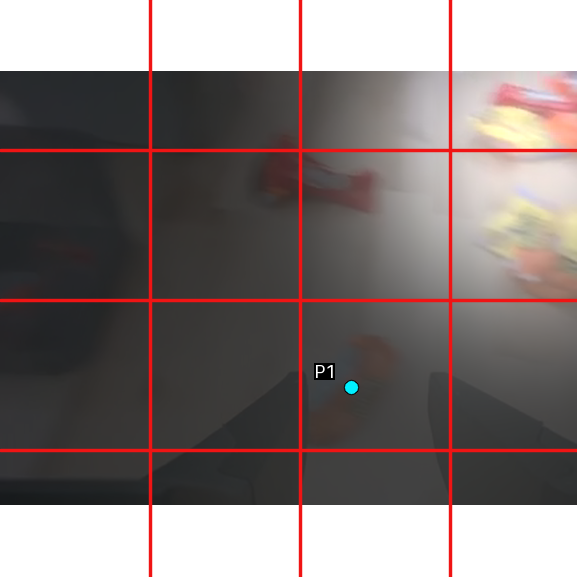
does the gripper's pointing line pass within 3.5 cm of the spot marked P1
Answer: nope
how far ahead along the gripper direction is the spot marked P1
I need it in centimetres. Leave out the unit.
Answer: 12.8
